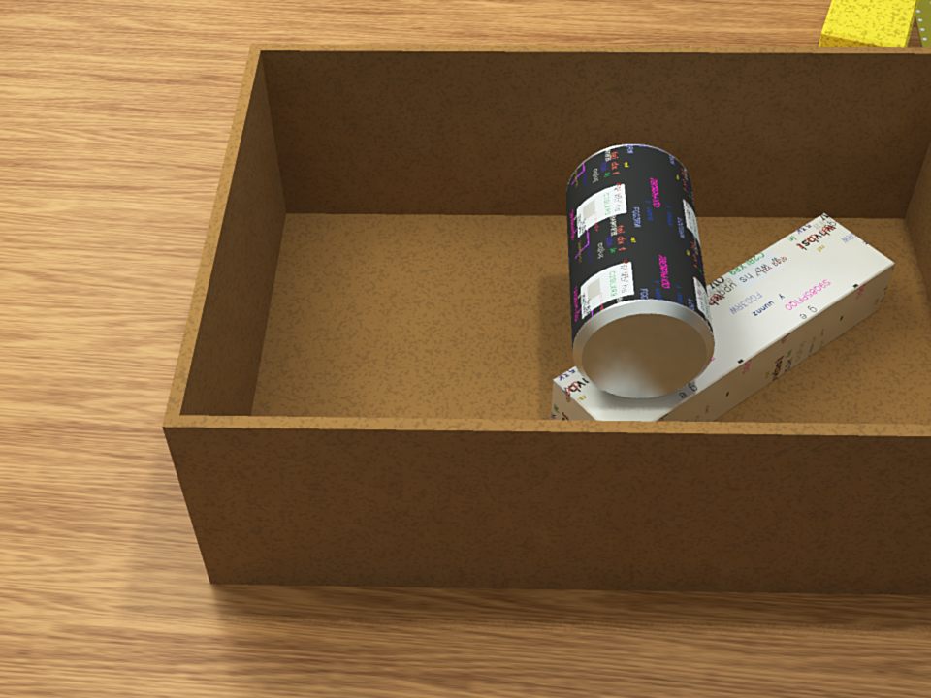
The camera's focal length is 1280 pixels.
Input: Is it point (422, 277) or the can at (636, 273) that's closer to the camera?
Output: can at (636, 273)
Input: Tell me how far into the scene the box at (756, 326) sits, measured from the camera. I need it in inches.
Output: 25.8
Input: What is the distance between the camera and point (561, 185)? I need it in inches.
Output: 29.4
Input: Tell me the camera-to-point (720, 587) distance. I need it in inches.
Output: 23.4
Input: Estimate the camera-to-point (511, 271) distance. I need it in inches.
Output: 28.9
